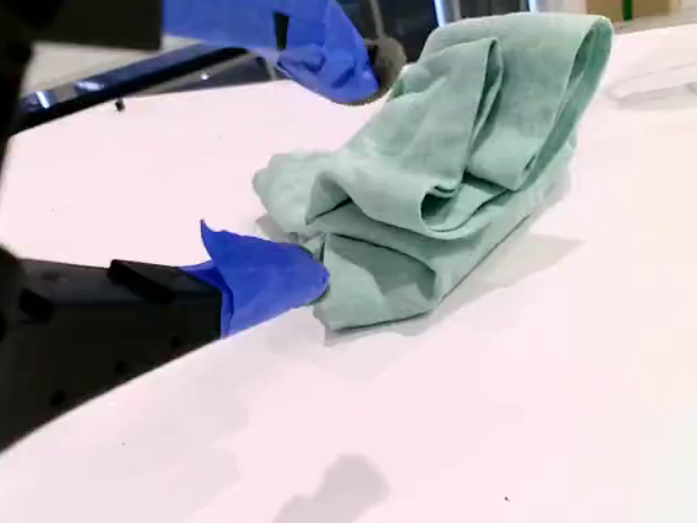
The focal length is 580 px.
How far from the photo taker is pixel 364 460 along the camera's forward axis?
150 millimetres

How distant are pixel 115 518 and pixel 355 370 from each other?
0.08m

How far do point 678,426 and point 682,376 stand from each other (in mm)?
20

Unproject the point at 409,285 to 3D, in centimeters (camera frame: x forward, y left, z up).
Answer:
(20.8, -2.2, -0.9)

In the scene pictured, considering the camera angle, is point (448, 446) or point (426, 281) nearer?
point (448, 446)

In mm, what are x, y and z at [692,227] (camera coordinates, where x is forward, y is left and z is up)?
(223, -134, 15)

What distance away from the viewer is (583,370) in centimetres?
16.1

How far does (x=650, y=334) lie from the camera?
168 millimetres

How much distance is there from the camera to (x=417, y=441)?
0.15 metres

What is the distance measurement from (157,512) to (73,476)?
1.49 inches

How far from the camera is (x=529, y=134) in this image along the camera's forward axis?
22.1 cm

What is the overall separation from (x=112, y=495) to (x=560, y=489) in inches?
4.59

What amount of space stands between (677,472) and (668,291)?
81 millimetres

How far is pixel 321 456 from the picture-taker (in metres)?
0.15

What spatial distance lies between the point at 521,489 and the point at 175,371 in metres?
0.13

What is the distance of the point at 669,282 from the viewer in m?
0.19

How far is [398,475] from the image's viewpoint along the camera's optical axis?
0.466 feet

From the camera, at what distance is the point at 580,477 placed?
5.04 inches

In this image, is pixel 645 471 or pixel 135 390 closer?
pixel 645 471

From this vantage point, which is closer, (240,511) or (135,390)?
(240,511)

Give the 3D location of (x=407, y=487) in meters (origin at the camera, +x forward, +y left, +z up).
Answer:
(0.138, -0.014, -0.060)
